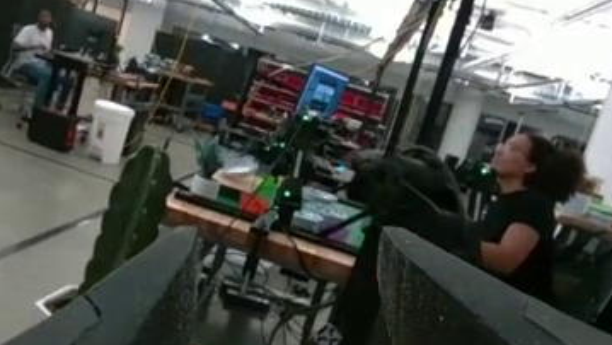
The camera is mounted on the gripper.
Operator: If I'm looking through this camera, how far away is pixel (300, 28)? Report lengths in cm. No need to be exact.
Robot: It's about 546cm away.
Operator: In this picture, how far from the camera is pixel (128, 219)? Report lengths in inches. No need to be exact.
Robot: 25in or so.
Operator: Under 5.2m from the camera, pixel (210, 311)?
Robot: Yep
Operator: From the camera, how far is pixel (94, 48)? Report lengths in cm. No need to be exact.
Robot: Approximately 558cm.
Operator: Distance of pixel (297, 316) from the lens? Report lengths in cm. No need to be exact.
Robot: It's 296cm away.
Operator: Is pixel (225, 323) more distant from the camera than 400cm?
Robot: Nope
